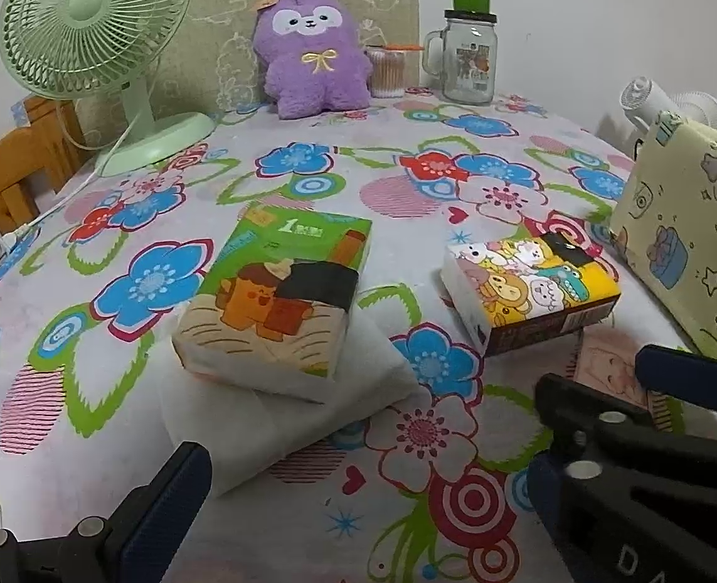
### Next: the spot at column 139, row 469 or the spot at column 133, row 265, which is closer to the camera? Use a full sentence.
Between the spot at column 139, row 469 and the spot at column 133, row 265, the one closer to the camera is the spot at column 139, row 469.

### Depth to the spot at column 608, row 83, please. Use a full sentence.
The camera is separated from the spot at column 608, row 83 by 62.9cm.

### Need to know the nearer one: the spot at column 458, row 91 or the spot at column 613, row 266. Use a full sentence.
Between the spot at column 458, row 91 and the spot at column 613, row 266, the one closer to the camera is the spot at column 613, row 266.

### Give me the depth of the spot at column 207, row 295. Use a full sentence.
The distance between the camera and the spot at column 207, row 295 comes out to 11.9cm.

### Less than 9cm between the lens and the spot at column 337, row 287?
No.

